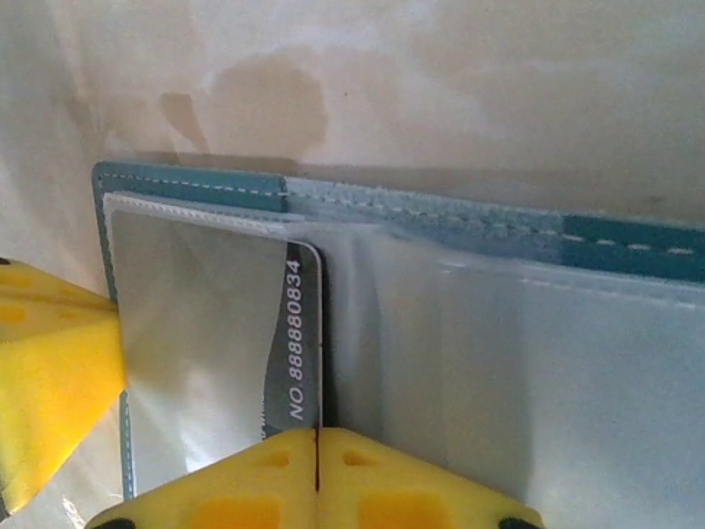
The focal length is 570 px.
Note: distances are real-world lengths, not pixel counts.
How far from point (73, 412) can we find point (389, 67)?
0.296 feet

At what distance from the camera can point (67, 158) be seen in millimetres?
132

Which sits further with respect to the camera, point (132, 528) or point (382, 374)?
point (382, 374)

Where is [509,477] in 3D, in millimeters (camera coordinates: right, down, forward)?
(21, 29, 81)

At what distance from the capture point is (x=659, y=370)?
67 mm

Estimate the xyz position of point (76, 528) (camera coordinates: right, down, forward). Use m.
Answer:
(-0.095, 0.091, 0.192)

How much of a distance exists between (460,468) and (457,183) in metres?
0.042

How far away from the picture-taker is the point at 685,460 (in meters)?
0.068

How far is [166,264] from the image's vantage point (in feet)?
0.362

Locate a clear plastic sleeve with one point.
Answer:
(195, 310)

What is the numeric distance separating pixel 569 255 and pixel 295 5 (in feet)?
0.170

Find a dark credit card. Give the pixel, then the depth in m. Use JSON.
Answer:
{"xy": [301, 338], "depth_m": 0.092}

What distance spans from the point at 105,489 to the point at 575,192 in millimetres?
161

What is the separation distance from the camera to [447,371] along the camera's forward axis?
0.268 feet

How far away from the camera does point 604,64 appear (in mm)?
61

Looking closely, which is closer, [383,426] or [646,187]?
[646,187]

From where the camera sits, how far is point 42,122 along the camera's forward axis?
0.134 metres

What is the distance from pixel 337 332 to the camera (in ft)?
0.296

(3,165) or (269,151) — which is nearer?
(269,151)
